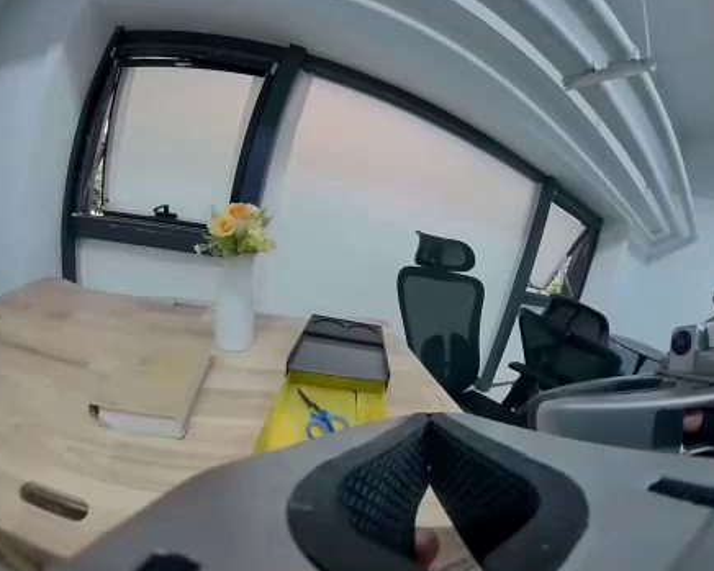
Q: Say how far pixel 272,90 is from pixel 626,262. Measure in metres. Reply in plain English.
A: 2.954 m
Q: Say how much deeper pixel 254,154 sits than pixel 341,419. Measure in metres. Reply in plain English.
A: Depth difference is 0.545 m.
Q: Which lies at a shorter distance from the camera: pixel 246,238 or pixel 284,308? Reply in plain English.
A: Looks like pixel 246,238.
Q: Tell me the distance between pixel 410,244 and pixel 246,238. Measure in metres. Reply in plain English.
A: My estimate is 0.978 m.
